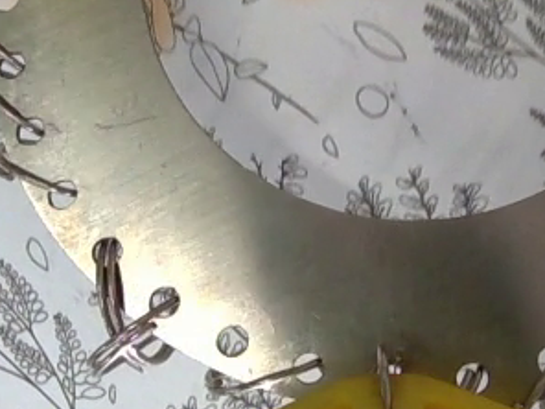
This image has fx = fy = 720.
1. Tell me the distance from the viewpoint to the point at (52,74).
13.0 centimeters
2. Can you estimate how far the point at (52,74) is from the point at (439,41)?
6.9 centimeters
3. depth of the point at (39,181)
13.1 centimeters
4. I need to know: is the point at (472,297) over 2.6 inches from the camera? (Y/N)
Y
